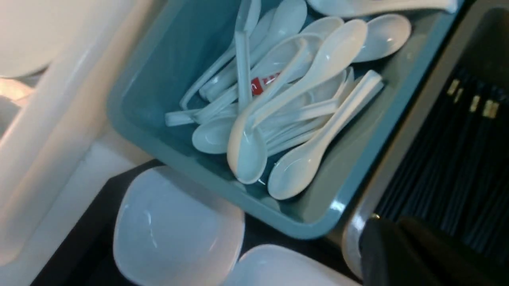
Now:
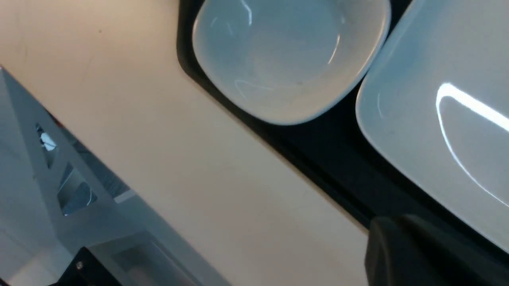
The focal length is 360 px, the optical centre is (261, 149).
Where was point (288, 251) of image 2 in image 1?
out of view
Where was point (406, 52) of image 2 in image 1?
out of view
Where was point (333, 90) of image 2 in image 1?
out of view
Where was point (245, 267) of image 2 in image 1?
out of view
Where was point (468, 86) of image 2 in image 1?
out of view
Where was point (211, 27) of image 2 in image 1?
out of view
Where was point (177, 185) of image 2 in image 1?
out of view
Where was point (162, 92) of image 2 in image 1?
out of view
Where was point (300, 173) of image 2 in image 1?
out of view
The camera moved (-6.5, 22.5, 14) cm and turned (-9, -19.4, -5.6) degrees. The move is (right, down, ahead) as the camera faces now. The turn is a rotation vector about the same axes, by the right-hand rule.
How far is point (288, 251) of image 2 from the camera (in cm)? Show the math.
Same point in image 1: out of view, so can't triangulate
Estimated depth: about 27.2 cm
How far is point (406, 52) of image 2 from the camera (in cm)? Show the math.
Same point in image 1: out of view, so can't triangulate
Estimated depth: about 25.0 cm
